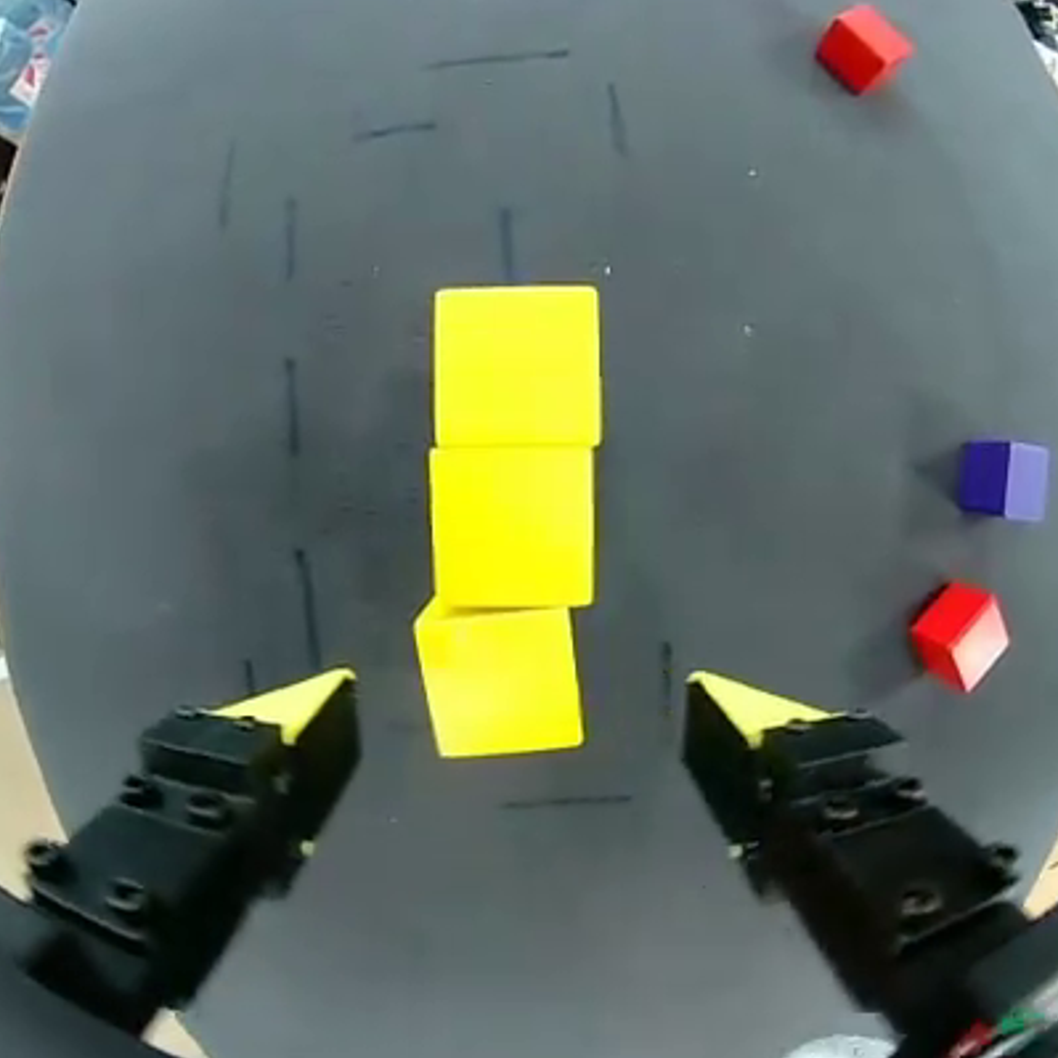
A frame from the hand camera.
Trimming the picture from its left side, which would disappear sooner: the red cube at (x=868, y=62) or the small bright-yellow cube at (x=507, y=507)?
the small bright-yellow cube
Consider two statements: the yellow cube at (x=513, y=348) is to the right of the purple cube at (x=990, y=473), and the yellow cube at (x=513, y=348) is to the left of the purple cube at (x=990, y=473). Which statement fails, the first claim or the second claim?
the first claim
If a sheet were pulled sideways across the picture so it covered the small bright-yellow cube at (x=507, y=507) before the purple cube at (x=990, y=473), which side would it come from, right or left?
left
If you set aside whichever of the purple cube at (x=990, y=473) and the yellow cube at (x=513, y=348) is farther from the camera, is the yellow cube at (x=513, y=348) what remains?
yes
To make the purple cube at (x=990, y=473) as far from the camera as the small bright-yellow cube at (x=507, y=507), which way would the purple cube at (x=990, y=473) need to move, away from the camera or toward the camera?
toward the camera
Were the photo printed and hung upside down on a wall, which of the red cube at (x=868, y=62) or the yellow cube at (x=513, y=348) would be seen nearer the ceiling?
the yellow cube
